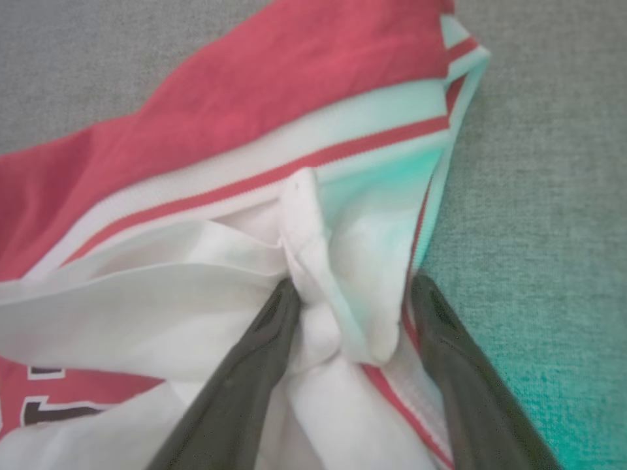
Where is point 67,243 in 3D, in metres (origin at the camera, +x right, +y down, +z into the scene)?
(-0.079, 0.003, 0.111)

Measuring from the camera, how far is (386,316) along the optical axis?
8.6 cm

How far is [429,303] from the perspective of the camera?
8.2cm

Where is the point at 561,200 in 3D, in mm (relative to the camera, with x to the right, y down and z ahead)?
(70, -10, 84)

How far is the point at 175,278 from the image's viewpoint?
9.8 cm

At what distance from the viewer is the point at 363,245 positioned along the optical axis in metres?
0.091

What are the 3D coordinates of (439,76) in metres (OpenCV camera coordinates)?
(0.034, -0.043, 0.087)

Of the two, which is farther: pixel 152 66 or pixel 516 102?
pixel 152 66

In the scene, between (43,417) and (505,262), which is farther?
(43,417)

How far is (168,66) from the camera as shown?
137 millimetres

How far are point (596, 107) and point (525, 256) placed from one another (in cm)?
5.0

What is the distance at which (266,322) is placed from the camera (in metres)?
0.086

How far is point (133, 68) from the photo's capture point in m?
0.143

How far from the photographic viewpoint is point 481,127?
0.313 ft

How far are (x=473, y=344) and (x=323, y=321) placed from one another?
0.126 feet

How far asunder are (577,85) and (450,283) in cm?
7.1

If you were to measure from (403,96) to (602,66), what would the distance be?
0.209ft

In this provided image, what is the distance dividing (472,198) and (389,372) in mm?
56

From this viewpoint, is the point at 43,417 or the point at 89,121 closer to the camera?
the point at 43,417

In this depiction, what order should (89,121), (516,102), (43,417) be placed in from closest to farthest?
(516,102) < (43,417) < (89,121)

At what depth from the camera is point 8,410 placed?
12.5 cm

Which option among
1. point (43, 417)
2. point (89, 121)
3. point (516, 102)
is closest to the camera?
point (516, 102)

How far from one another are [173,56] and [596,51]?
5.86 inches
